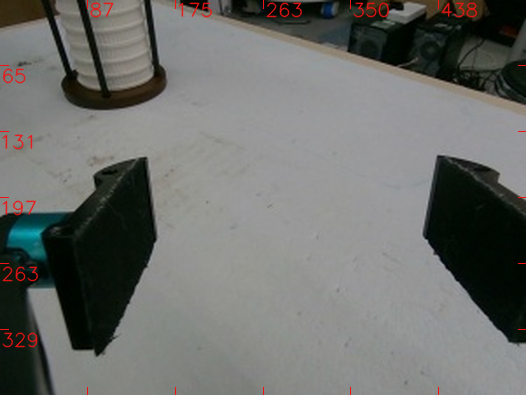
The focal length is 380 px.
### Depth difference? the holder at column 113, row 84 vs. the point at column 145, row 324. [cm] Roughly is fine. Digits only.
18

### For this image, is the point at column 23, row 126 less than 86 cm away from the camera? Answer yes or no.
yes

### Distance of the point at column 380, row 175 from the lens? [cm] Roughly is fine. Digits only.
30

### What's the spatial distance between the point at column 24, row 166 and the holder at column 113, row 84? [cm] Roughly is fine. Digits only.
12

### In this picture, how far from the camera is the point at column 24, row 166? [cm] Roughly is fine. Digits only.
30

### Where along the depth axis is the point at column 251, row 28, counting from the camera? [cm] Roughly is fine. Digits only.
57

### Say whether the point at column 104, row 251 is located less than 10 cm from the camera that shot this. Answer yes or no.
yes

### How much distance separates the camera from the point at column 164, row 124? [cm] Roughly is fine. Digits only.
35

